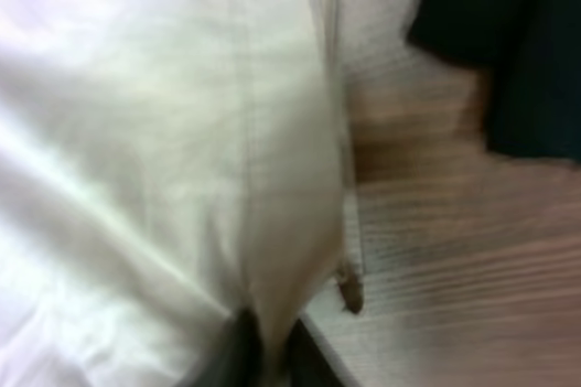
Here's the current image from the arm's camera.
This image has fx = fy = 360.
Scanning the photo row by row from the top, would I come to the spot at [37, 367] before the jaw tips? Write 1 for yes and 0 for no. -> 0
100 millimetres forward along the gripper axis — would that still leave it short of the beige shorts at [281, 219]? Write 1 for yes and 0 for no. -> 0
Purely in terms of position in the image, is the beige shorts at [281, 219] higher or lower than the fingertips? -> higher
